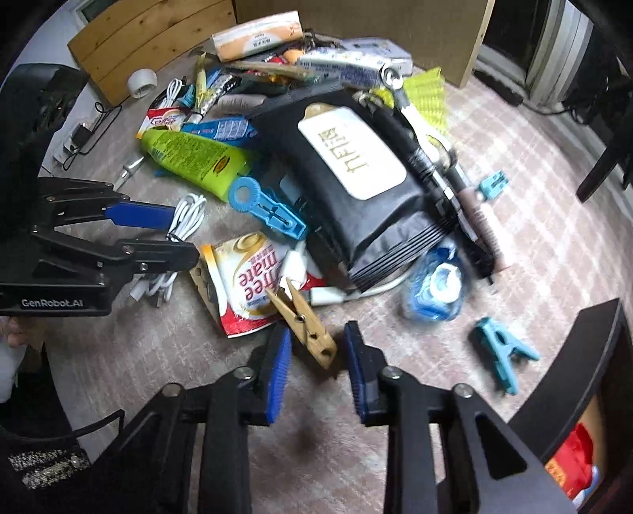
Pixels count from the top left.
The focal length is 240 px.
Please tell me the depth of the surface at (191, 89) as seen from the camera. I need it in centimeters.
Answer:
21.3 cm
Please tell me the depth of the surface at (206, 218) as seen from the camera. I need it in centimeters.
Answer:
16.6 cm
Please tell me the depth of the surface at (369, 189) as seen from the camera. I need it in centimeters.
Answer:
12.4 cm
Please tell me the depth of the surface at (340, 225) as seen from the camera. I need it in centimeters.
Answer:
12.0 cm
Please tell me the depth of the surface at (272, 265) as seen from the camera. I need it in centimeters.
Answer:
13.9 cm
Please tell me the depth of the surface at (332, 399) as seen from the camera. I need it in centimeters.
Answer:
11.9 cm
